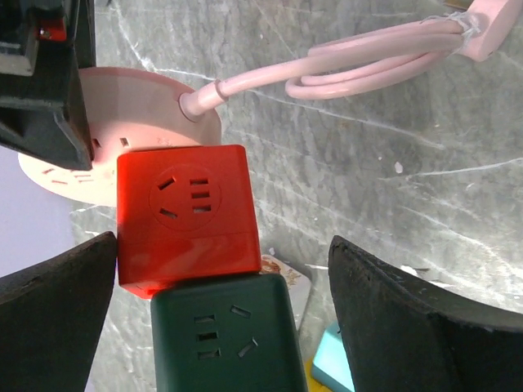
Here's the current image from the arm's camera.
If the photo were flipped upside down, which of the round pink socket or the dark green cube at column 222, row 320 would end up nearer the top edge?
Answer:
the dark green cube
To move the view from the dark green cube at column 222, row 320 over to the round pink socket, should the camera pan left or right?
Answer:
left
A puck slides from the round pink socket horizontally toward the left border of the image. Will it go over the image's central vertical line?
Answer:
no
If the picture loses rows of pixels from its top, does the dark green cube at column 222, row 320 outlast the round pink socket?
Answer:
yes
